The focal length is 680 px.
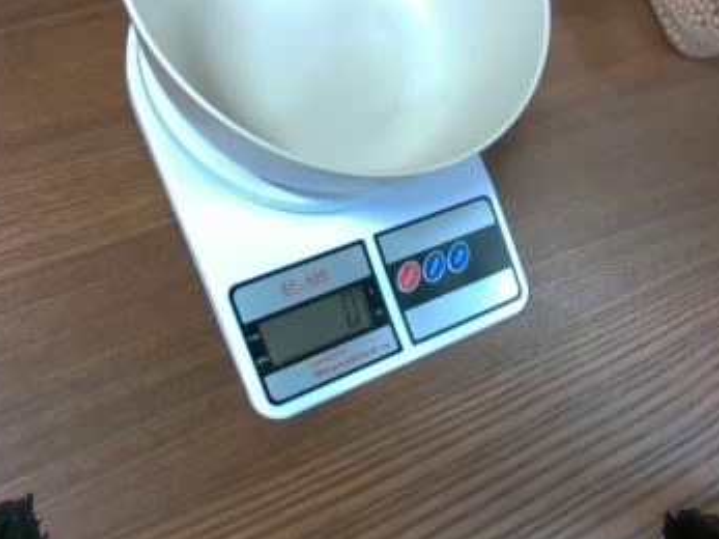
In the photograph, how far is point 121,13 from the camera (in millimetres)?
326

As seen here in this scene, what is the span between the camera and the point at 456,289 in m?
0.328

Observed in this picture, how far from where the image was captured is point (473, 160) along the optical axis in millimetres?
339

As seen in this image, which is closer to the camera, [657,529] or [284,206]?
[284,206]

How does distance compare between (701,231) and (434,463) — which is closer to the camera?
(434,463)

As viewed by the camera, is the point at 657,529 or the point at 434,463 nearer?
the point at 434,463

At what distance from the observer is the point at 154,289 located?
0.983 ft

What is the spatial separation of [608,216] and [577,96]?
0.074m

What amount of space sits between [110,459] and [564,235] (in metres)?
0.258

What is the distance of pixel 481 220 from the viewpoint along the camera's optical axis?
0.337 metres

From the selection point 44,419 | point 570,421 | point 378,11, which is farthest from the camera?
point 570,421

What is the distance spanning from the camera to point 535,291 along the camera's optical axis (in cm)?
36.0

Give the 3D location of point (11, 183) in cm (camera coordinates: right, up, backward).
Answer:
(-14.9, 3.7, -29.2)

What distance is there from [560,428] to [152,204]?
0.232m

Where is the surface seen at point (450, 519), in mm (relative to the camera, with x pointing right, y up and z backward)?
(44, -120, -317)

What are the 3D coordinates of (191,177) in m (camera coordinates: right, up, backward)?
(-0.072, 0.039, -0.293)

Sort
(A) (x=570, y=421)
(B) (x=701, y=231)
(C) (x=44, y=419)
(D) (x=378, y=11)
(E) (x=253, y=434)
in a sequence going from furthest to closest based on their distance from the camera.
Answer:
(B) (x=701, y=231) > (A) (x=570, y=421) > (D) (x=378, y=11) > (E) (x=253, y=434) > (C) (x=44, y=419)

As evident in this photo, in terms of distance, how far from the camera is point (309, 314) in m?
0.300

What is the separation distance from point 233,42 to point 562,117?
0.199 metres

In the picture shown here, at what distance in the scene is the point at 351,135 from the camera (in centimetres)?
30.2

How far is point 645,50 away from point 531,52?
0.653 feet

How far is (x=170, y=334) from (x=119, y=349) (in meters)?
0.022

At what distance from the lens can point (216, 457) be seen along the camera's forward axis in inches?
11.46
